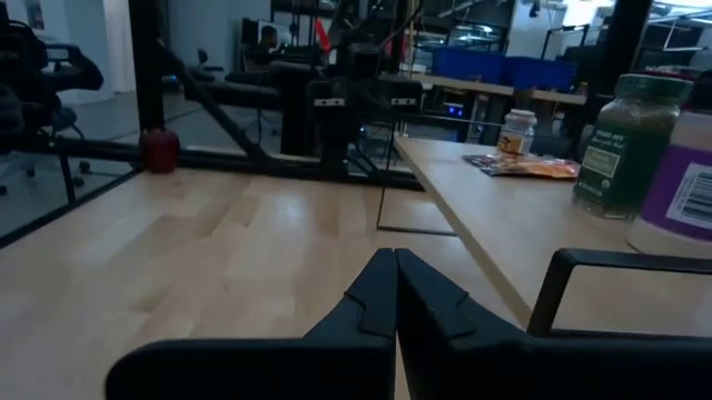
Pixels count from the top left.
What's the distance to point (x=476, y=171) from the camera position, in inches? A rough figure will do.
15 in.
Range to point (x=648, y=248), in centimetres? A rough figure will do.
22 cm.
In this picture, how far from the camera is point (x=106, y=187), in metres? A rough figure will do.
0.59 m.
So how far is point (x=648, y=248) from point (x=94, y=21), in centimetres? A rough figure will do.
560 cm.
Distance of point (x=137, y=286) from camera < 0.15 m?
No.
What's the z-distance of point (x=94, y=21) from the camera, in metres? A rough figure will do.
4.21 m.
